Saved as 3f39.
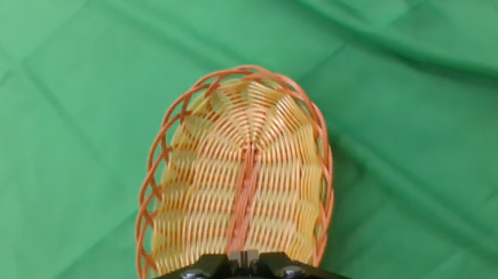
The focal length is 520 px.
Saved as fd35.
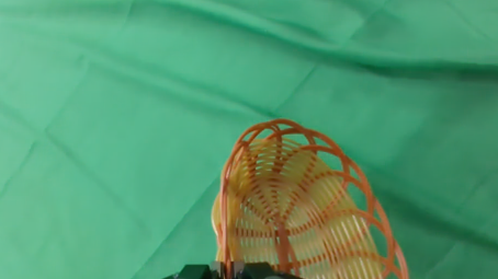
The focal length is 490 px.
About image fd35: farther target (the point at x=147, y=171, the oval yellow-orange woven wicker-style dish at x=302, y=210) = point at x=147, y=171
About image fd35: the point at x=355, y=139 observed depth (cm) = 41.0
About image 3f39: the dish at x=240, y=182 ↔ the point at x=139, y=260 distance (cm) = 10.2
